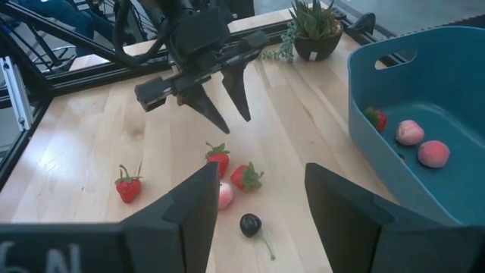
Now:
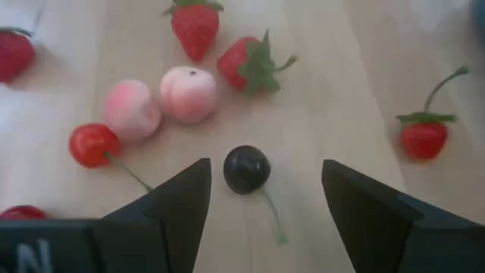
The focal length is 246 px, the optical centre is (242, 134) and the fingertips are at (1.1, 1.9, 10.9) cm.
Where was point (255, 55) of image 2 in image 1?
[246, 173]
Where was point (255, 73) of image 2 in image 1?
[247, 181]
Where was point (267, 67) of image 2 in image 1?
[253, 177]
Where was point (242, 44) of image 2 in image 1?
[240, 168]
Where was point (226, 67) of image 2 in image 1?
[235, 180]
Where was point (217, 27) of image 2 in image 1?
[228, 162]
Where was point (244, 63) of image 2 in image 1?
[241, 178]
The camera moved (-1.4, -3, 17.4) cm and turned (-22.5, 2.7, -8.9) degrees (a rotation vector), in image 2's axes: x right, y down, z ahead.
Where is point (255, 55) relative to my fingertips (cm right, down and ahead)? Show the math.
In image 1: (246, 173)
Lens distortion: small
Without the rotation = (246, 173) rotated by (22.5, -2.7, 8.9) degrees = (236, 75)
Disparity in y = 75 − 55 = 20 px
Pixels from centre = 75 − 134 = -59 px
Depth = (focal length × move down − pixels from centre × move ahead) / disparity = (246 × (-3) − (-59) × 17.4) / 20 = (-738 − (-1026.6)) / 20 = 288.6 / 20 = 14.4 cm
Right of the camera = (x − centre x) × depth / focal length = (255 − 242) × 14.4 / 246 = 0.8 cm
Down from the camera = (y − centre y) × depth / focal length = (55 − 134) × 14.4 / 246 = -4.6 cm
From the fingertips = (right, down, depth) − fingertips = (0.8, -4.6, 14.4) − (1.1, 1.9, 10.9) = (-0.3, -6.5, 3.5) cm
Between the fingers? no
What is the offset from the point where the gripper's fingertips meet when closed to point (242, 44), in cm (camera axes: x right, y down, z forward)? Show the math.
In image 1: (240, 168)
Lens distortion: small, but the shift is too small to rely on once the turn is undone
Depth ≈ 14.9 cm
Right of the camera = (x − centre x) × depth / focal length = (242 − 242) × 14.9 / 246 = 0.0 cm
Down from the camera = (y − centre y) × depth / focal length = (44 − 134) × 14.9 / 246 = -5.5 cm
From the fingertips = (right, down, depth) − fingertips = (0.0, -5.5, 14.9) − (1.1, 1.9, 10.9) = (-1.1, -7.4, 4.0) cm
Between the fingers? no
